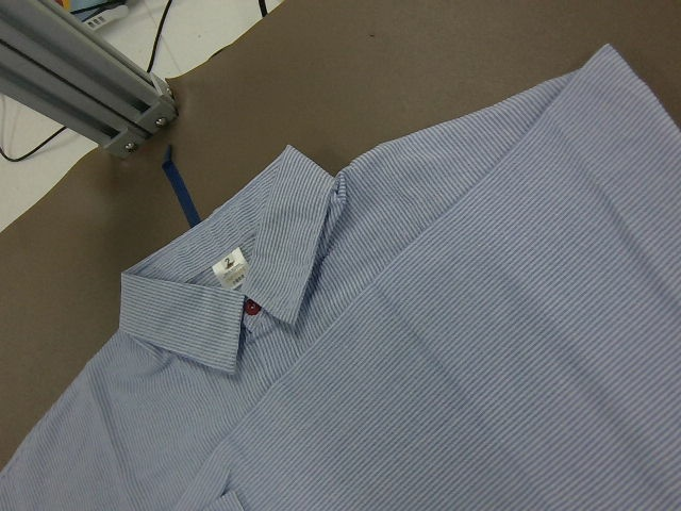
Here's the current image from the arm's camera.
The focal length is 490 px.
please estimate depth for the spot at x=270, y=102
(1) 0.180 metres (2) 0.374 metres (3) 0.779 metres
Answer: 2
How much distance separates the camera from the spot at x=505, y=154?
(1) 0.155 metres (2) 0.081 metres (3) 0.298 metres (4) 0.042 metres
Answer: 3
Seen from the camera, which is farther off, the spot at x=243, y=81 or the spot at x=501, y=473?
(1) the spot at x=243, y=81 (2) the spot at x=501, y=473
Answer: 1
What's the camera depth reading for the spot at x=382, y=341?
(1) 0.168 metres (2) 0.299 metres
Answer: 2
